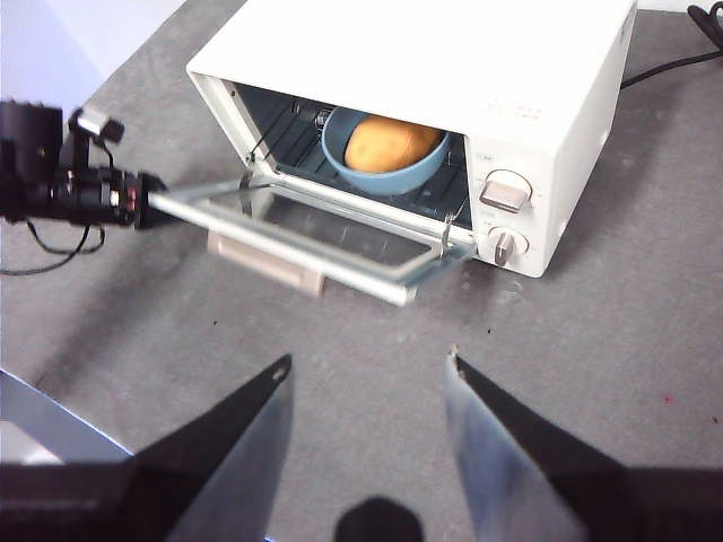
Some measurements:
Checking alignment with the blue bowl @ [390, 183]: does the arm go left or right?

right

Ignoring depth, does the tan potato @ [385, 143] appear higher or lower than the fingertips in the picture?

higher

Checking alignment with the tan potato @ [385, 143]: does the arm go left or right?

right

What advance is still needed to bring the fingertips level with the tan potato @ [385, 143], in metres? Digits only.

0.344

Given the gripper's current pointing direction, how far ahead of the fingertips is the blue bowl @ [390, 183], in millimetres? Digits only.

338

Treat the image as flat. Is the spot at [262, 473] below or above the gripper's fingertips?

below

